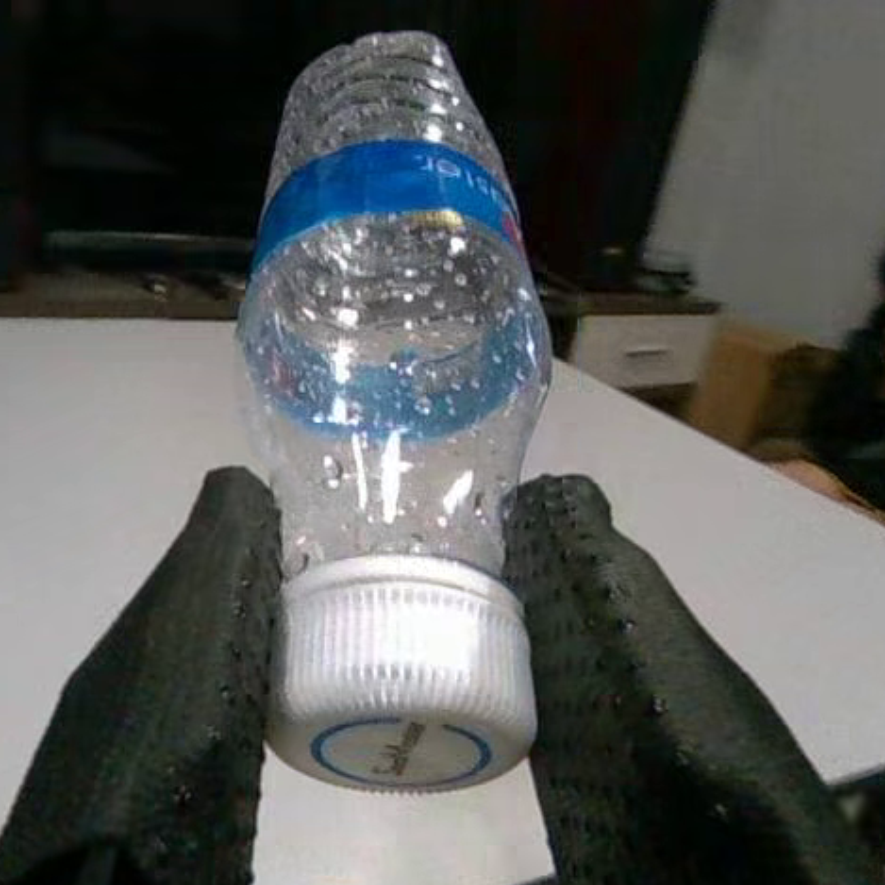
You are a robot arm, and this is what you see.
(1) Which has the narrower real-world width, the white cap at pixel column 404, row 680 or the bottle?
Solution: The white cap
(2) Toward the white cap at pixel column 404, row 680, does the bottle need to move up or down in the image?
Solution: Down
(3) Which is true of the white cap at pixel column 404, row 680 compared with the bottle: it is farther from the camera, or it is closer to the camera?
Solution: Closer
